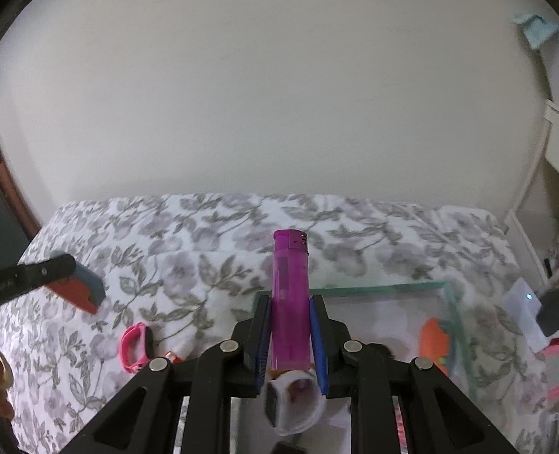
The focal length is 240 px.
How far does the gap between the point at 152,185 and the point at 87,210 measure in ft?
0.84

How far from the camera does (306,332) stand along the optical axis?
11.1 centimetres

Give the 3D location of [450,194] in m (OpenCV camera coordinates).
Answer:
(0.321, -0.067, 0.356)

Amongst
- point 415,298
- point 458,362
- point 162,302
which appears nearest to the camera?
point 458,362

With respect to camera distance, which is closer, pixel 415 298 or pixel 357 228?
pixel 415 298

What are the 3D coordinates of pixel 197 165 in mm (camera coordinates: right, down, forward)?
(-161, -123, 431)

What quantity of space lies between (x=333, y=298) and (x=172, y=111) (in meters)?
0.41

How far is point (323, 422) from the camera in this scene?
160mm

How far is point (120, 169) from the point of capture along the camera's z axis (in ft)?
1.56

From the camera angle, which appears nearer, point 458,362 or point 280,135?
point 458,362

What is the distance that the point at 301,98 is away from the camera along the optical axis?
32.6cm

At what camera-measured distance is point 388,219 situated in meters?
0.35

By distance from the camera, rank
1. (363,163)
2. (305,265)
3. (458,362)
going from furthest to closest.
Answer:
(363,163) → (458,362) → (305,265)

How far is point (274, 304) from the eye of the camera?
0.389 feet

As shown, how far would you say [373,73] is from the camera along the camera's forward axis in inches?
10.85

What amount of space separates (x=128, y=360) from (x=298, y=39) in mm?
496

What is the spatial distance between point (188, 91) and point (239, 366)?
42.4 cm

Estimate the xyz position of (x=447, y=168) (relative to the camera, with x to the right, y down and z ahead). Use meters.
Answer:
(0.295, -0.109, 0.331)

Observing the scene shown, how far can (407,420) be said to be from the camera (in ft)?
0.16

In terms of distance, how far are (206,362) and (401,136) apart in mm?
391

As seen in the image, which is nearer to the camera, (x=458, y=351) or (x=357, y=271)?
(x=458, y=351)

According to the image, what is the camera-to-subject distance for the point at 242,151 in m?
0.40

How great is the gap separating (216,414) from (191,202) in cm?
42.9
